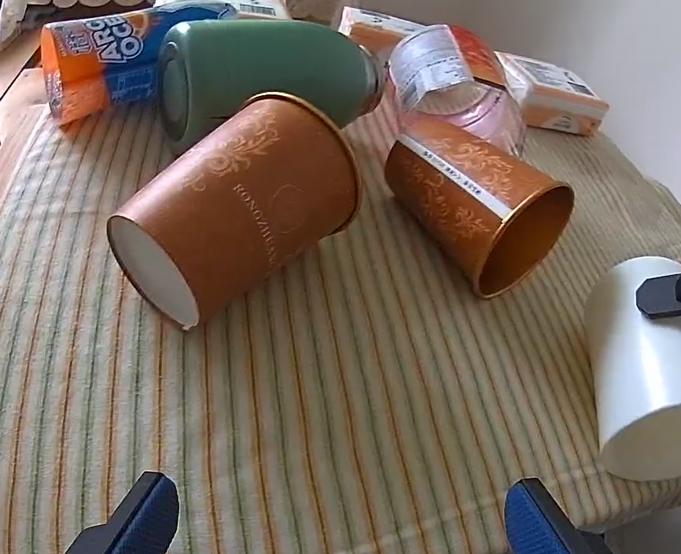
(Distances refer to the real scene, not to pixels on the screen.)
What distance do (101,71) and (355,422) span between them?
0.229 m

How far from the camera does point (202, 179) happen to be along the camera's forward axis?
0.526 ft

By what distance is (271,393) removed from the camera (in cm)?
17.7

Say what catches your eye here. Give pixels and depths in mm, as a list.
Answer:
- yellow striped cloth [262, 422]: 168 mm
- plain white plastic cup [659, 367]: 168 mm

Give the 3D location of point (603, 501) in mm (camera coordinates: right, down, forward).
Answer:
(123, 100, 182)

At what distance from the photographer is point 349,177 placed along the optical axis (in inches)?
7.64

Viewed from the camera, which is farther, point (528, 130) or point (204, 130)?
point (528, 130)

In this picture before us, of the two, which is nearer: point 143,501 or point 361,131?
point 143,501

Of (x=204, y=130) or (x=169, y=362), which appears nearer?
(x=169, y=362)

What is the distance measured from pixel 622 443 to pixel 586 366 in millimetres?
67

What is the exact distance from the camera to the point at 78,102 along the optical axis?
0.234m

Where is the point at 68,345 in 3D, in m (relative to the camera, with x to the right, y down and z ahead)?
(-0.106, 0.023, 0.165)

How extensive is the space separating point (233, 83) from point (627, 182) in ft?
1.277

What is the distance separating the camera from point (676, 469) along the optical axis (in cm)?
18.1

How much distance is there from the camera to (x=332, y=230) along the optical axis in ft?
0.679

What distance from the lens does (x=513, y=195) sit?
207 millimetres

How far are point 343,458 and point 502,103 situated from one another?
0.706ft

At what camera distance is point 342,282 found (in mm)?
225
